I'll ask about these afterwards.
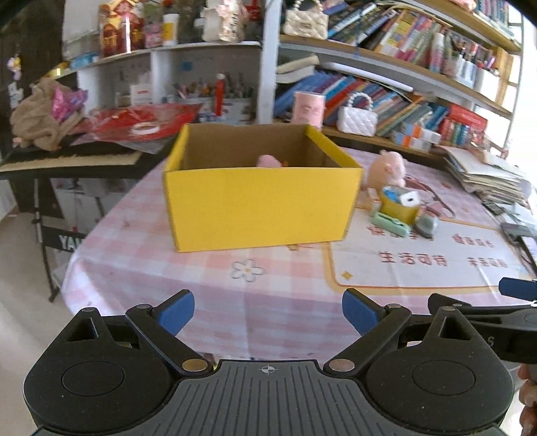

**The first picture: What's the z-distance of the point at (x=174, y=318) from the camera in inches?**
4.3 in

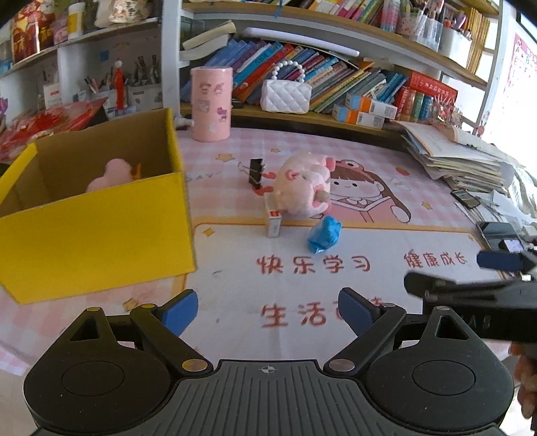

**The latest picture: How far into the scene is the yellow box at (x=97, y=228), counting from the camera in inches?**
6.7 in

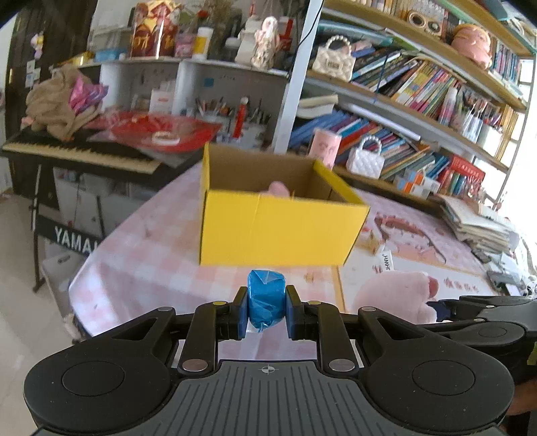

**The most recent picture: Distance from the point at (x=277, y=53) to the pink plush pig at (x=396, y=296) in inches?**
32.5 in

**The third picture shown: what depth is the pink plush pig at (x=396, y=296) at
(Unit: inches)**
6.8 in

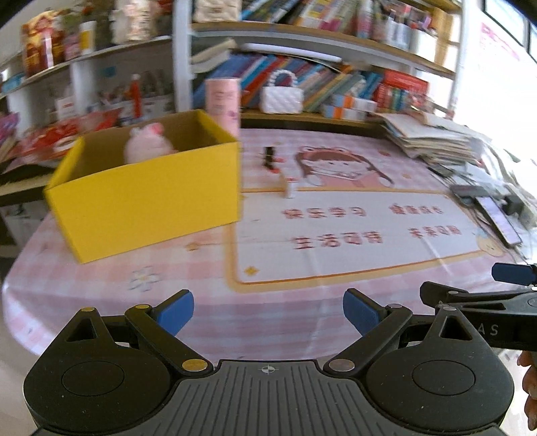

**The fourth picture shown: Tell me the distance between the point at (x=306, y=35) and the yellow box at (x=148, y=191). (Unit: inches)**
28.1 in

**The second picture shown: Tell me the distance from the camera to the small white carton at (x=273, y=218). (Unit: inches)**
11.4 in

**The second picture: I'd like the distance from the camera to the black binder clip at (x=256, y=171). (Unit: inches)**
14.7 in

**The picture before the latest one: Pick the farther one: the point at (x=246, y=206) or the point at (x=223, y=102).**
The point at (x=223, y=102)

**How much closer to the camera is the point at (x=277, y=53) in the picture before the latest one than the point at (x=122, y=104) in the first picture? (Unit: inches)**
7.2 in

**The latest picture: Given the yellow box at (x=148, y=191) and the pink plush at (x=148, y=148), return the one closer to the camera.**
The yellow box

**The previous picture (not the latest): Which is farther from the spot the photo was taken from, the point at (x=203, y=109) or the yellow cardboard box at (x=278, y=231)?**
The point at (x=203, y=109)

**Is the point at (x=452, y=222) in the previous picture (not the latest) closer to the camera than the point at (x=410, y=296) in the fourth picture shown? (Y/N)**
N

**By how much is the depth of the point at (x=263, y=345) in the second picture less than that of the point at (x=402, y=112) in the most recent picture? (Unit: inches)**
21.9 in

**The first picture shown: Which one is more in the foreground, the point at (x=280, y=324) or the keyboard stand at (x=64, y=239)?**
The point at (x=280, y=324)

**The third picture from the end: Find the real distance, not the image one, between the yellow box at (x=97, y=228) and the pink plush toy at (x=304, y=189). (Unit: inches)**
8.2 in

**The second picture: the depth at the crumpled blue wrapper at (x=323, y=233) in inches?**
10.9 in

